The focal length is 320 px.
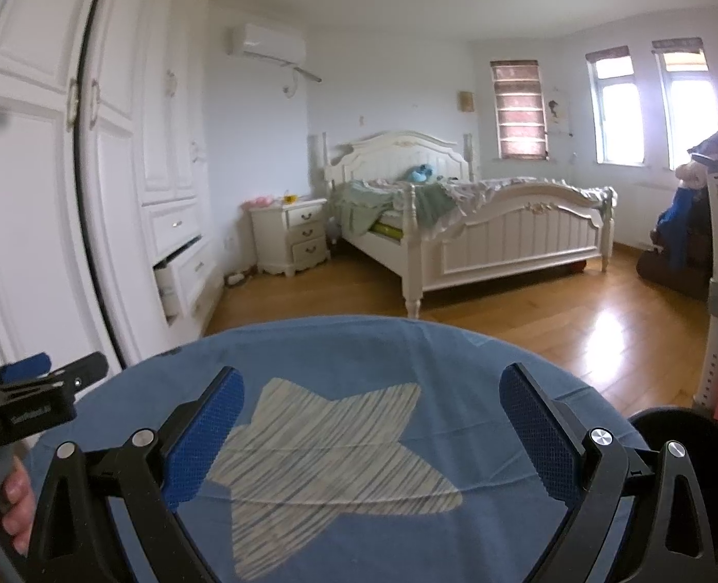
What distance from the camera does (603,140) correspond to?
8.280 feet

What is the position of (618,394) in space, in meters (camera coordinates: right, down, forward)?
(0.975, 0.401, 0.859)

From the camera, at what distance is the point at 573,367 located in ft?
3.553

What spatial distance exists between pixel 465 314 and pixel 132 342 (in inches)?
61.74

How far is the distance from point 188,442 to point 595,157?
13.378 ft

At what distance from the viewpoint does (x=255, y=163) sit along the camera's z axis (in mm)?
2663

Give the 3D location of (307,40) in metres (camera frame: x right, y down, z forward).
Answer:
(-0.601, -2.764, 2.679)

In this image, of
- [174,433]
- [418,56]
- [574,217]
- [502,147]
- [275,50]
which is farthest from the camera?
[502,147]

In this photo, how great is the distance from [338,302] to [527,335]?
1.158 metres

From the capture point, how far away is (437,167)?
349.7 cm

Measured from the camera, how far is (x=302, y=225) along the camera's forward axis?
104.28 inches

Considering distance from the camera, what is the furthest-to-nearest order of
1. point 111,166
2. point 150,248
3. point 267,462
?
point 150,248 > point 111,166 > point 267,462

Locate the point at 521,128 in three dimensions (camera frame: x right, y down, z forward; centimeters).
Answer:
(206.3, -207.6, 329.7)

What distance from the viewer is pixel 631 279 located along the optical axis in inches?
72.89

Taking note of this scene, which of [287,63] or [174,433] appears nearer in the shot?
[174,433]

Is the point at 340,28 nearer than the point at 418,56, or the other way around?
the point at 340,28

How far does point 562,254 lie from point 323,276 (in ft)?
6.043

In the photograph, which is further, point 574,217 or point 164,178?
point 574,217

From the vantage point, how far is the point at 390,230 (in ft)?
6.143

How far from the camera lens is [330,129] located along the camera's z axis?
3.141m

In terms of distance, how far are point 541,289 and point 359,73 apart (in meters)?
2.964

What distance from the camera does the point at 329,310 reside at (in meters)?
1.925

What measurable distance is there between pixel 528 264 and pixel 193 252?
6.332ft
